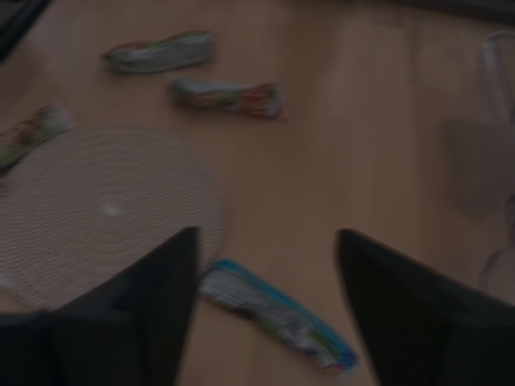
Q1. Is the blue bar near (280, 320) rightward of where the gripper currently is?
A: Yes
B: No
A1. A

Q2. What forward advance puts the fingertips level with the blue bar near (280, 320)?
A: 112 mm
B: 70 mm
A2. A

